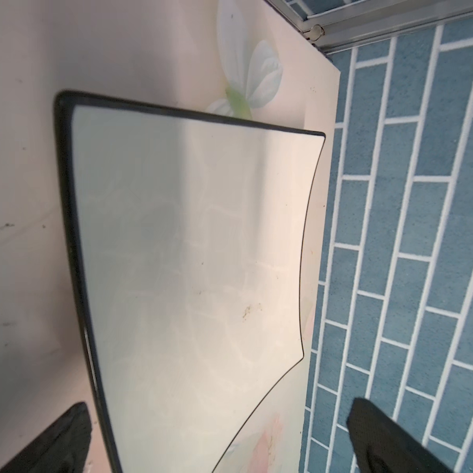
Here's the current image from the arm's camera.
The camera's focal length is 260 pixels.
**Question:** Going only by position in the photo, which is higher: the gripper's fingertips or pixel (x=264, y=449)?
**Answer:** The gripper's fingertips.

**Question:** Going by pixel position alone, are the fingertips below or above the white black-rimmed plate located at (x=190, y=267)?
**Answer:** Below.

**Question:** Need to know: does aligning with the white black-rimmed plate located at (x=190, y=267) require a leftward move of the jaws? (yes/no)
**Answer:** Yes.

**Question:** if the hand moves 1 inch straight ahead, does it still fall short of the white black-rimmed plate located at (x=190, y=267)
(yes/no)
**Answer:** Yes.

